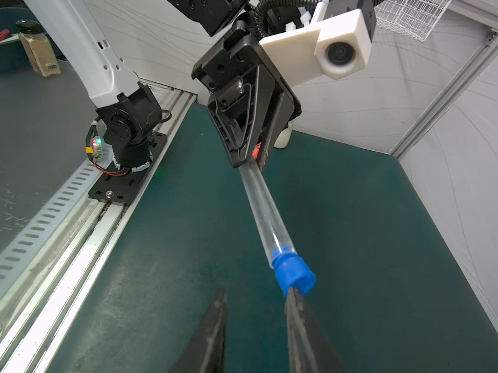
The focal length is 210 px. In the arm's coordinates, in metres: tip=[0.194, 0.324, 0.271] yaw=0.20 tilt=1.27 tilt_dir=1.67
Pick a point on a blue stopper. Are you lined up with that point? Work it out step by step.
Blue stopper: at (293, 273)
Spot straight below the gripper: (195, 371)
Error right in the image ≈ 0.014 m
Error up in the image ≈ 0.008 m
Image right, in the arm's axes = (cos(yaw), sin(yaw)) = (cos(0.20), sin(0.20)) = (0.980, 0.199)
Image up, in the arm's axes = (-sin(yaw), cos(yaw)) = (-0.199, 0.980)
Move = error right × image right + error up × image up = 0.014 × (0.980, 0.199) + 0.008 × (-0.199, 0.980) = (0.012, 0.011) m
New position = tip + move = (0.194, 0.324) + (0.012, 0.011) = (0.206, 0.335) m
Length of the move = √(0.012² + 0.011²) = 0.016 m
Lined up (within 0.02 m)? 0.016 < 0.02, so yes
